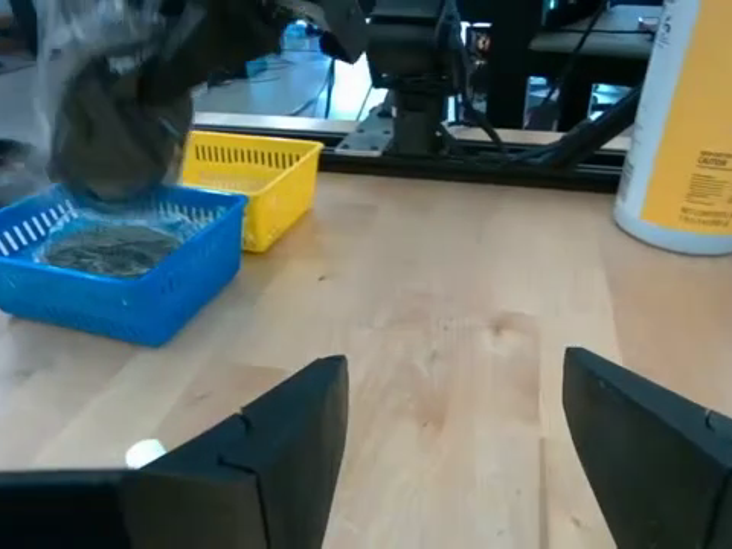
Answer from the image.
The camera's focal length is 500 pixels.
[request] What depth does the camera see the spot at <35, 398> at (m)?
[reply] 0.285 metres
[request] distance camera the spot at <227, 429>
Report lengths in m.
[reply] 0.071 metres
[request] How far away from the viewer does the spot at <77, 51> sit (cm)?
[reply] 25.1 centimetres
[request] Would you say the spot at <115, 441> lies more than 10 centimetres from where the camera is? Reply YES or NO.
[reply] YES
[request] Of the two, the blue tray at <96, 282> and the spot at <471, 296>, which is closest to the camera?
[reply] the blue tray at <96, 282>
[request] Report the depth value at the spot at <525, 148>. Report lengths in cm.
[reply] 52.1 centimetres
